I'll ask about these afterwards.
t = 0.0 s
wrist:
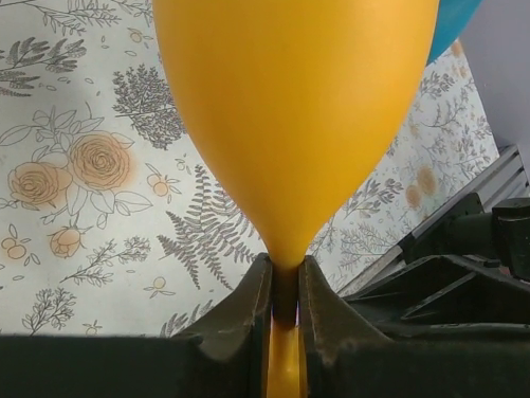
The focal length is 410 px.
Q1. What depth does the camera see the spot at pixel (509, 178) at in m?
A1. ~0.665 metres

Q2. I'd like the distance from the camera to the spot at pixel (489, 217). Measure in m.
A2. ~0.457 metres

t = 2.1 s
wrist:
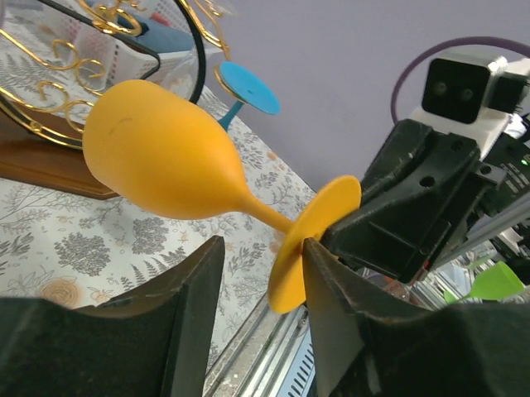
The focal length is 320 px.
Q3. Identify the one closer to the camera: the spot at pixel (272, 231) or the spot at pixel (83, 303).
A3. The spot at pixel (83, 303)

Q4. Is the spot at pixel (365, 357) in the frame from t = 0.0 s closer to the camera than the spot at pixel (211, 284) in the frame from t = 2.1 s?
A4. Yes

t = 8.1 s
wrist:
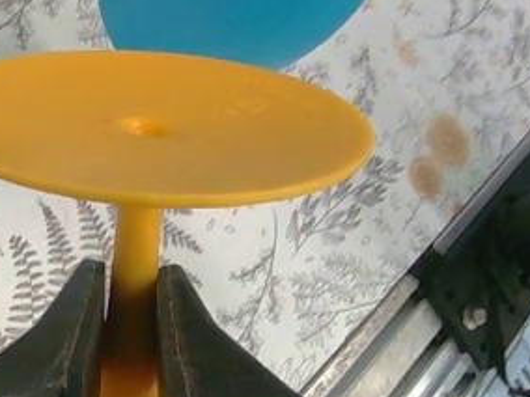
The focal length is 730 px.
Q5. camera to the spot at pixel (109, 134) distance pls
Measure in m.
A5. ~0.111 metres

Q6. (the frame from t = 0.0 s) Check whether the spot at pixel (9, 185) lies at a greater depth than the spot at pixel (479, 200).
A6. No

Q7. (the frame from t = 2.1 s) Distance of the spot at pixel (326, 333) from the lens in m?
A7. ~0.077 metres

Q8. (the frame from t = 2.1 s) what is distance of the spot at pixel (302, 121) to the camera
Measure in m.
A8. ~0.850 metres

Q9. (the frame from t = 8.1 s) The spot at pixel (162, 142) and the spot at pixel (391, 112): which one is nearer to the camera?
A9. The spot at pixel (162, 142)

